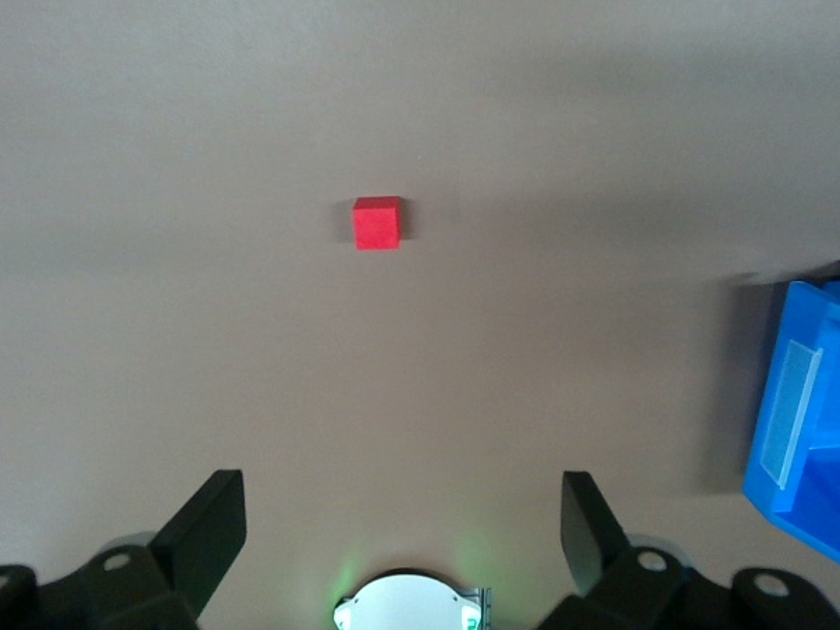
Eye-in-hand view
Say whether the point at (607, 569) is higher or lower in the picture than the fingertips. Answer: lower
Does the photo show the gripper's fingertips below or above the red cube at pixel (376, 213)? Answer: below
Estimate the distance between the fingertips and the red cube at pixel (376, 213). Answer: 11.8 in
